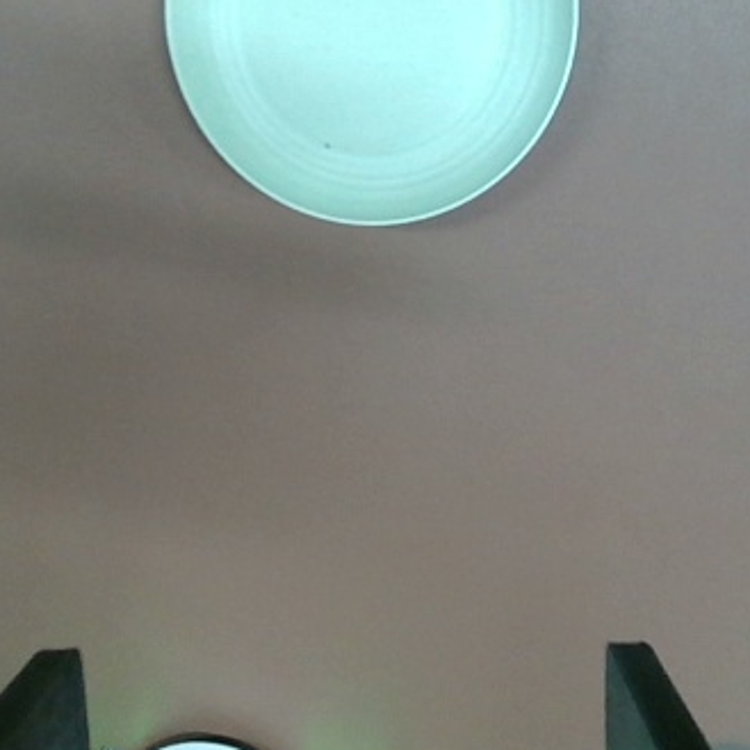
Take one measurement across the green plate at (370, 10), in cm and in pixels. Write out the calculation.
Real size ≈ 22.9 cm
Edge pixels: (165, 7), (577, 7)
Size in pixels = 577 − 165 = 412 px
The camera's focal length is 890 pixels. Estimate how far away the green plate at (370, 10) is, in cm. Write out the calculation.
Depth = focal length × real size / size in pixels = 890 × 22.9 / 412 = 49.5 cm
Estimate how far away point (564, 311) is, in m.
0.558
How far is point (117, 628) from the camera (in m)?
0.653
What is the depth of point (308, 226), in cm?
54.5
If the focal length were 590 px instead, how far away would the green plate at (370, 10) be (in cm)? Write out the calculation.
Depth = focal length × real size / size in pixels = 590 × 22.9 / 412 = 32.8 cm
